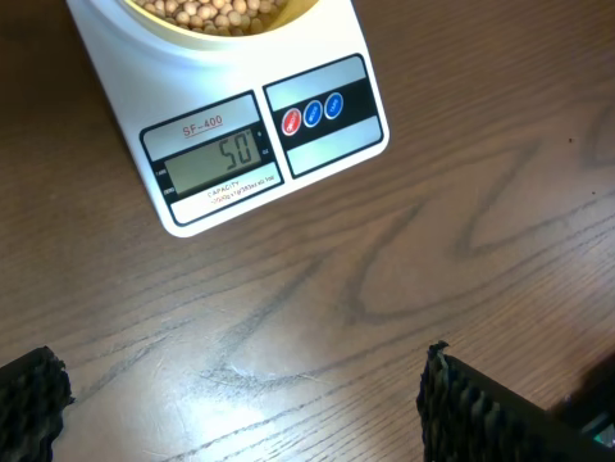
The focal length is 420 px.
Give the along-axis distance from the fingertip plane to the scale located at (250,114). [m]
0.164m
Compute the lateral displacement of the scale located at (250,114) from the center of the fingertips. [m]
right by 0.002m
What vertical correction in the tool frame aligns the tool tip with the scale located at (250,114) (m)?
up by 0.028m
